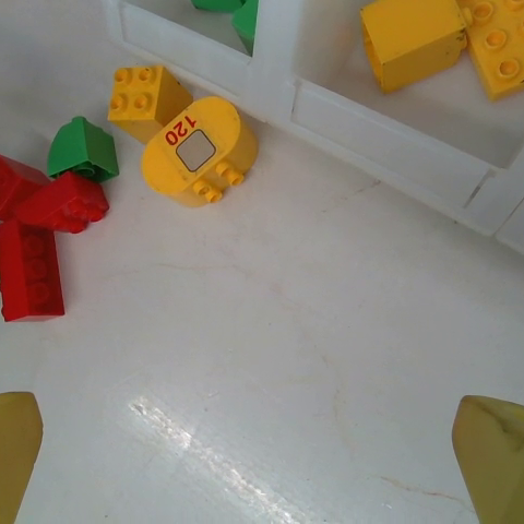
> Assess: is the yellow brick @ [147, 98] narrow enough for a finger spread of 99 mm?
yep
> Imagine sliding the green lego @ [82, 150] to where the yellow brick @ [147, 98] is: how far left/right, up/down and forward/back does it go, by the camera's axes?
right: 44 mm, then up: 22 mm, then back: 23 mm
